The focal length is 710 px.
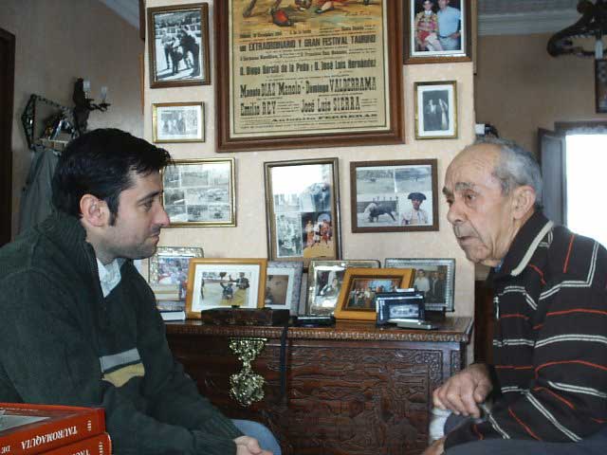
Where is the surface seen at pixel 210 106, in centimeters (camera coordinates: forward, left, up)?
(301, 40, 51)

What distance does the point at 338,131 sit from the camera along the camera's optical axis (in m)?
2.86

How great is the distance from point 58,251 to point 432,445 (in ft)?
3.33

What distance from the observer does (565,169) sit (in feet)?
22.4

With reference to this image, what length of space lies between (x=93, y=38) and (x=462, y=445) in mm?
5119

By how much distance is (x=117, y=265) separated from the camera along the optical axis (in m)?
2.01

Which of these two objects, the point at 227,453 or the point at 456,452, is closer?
the point at 456,452

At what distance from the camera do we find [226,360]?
2516mm

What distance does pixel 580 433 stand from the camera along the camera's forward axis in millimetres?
1400

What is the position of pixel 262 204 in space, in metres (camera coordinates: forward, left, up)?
(2.96, 0.17, 0.10)

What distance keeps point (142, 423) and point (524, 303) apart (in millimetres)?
923

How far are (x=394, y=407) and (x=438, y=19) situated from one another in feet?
4.88

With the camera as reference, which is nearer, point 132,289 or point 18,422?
point 18,422

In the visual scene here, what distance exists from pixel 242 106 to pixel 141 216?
114 centimetres

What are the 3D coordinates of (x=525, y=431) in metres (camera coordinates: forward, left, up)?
(1.44, -0.45, -0.41)

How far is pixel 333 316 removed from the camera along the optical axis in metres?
2.55

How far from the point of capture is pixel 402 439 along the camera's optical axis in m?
2.32

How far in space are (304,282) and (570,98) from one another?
16.0 feet

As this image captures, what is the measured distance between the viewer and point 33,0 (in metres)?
4.86

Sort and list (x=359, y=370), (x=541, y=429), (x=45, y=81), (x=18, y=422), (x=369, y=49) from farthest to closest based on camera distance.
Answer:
(x=45, y=81) > (x=369, y=49) > (x=359, y=370) > (x=541, y=429) > (x=18, y=422)

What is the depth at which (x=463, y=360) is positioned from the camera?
93.0 inches

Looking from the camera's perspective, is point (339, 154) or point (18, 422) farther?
point (339, 154)

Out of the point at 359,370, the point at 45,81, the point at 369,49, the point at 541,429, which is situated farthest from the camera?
the point at 45,81
